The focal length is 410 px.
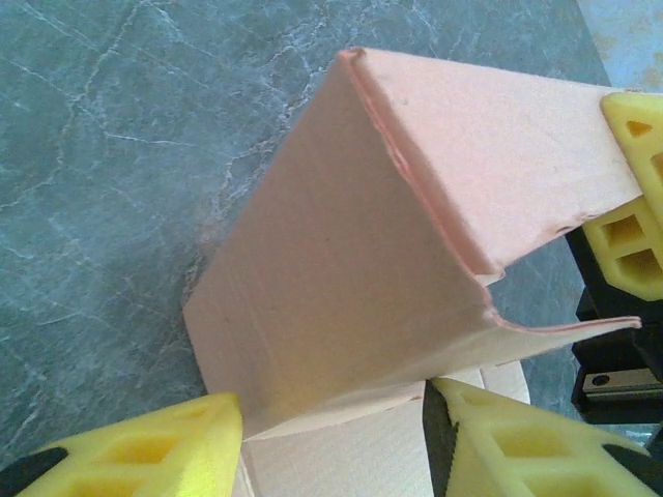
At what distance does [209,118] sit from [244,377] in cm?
9.7

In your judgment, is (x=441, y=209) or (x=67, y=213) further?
(x=67, y=213)

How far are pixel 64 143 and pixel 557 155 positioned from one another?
13.2 centimetres

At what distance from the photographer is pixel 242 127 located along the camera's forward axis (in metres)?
0.16

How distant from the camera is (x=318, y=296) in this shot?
0.07 meters

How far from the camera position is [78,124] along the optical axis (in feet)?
0.41

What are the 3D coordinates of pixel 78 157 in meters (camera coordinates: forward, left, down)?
(0.122, 0.075, -0.028)

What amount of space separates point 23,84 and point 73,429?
0.323ft

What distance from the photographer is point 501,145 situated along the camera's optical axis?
0.07 m

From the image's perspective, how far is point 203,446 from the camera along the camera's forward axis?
0.07 m

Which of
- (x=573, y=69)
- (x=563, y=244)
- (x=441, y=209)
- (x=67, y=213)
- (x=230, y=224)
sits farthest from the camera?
(x=573, y=69)

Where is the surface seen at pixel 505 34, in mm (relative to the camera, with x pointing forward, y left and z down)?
(332, -147, -177)

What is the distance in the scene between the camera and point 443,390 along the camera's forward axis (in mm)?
79

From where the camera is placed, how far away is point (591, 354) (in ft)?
0.53

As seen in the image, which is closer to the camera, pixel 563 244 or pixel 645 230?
pixel 645 230

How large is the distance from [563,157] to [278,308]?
0.07 metres

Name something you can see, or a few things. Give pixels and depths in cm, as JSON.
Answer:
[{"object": "box", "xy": [342, 269], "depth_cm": 6.8}]

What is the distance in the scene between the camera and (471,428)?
0.07 metres
